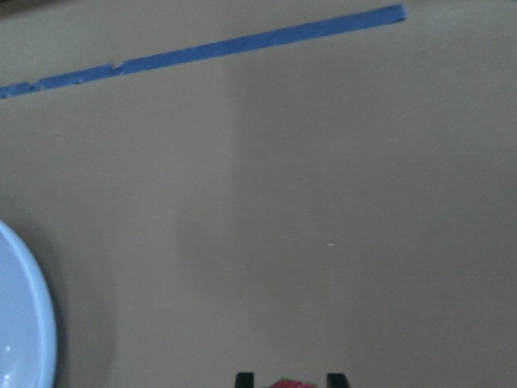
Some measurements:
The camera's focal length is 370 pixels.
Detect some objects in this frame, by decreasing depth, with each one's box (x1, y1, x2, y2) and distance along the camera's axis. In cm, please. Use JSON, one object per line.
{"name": "light blue bowl", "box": [0, 221, 57, 388], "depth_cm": 25.7}
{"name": "blue tape strip", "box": [0, 5, 406, 98], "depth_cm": 20.5}

